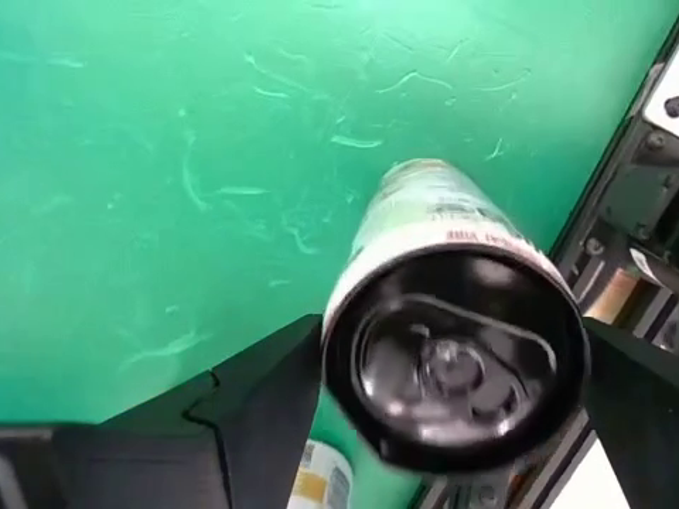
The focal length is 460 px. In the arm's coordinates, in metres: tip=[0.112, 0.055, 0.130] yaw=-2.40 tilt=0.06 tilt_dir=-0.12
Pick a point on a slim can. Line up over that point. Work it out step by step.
Slim can: at (456, 361)
Going straight down, the gripper lands at: (450, 335)
Gap right in the picture ~ 0.000 m
Gap up in the picture ~ 0.006 m (measured in the arm's xy plane; from this camera angle, the point appears below the landing spot)
Picture right, in the arm's axes = (cos(yaw), sin(yaw)) = (cos(-2.40), sin(-2.40)) = (-0.737, -0.675)
Picture up, in the arm's axes = (-sin(yaw), cos(yaw)) = (0.675, -0.737)
Move = gap right * picture right + gap up * picture up = 0.000 * (-0.737, -0.675) + 0.006 * (0.675, -0.737) = (0.004, -0.004) m
Goal = tip + move = (0.112, 0.055) + (0.004, -0.004) = (0.116, 0.051) m
Length of the move = sqrt(0.004**2 + (-0.004)**2) = 0.006 m
Already lined up (within 0.02 m)? 0.006 < 0.02, so yes
